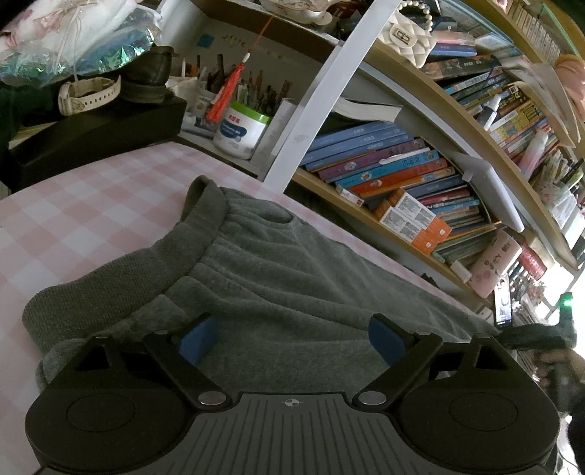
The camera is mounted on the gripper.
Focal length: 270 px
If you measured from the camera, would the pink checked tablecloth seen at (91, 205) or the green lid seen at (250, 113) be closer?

the pink checked tablecloth

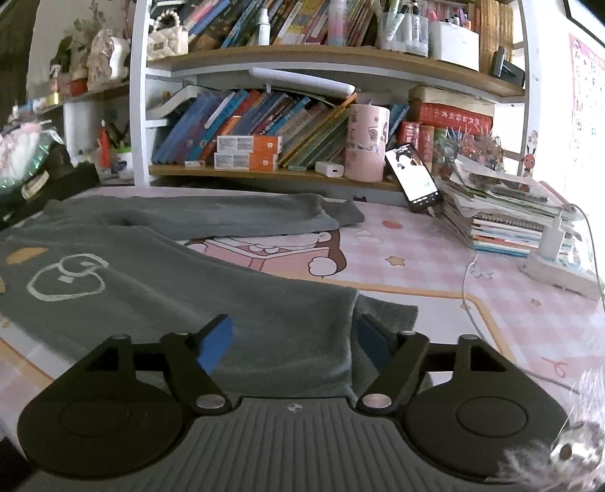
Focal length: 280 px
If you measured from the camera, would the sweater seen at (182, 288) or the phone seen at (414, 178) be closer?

the sweater

